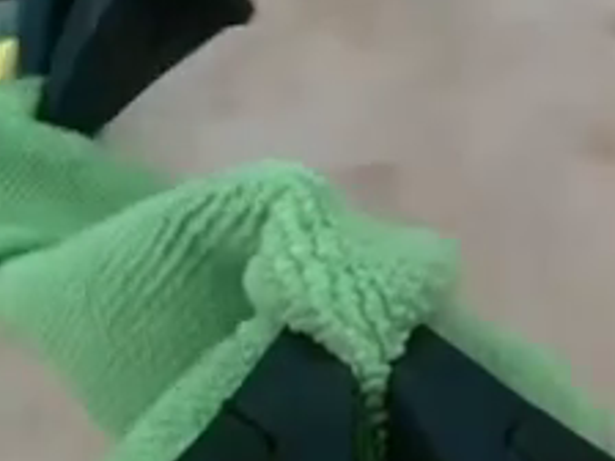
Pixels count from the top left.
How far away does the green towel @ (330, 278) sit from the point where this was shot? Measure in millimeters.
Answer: 94
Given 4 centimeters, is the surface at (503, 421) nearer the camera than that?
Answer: no
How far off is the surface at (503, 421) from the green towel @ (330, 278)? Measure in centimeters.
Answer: 2.6
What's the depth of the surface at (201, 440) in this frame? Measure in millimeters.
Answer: 70
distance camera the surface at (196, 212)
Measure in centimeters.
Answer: 11.5
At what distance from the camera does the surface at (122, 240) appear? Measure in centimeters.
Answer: 12.5
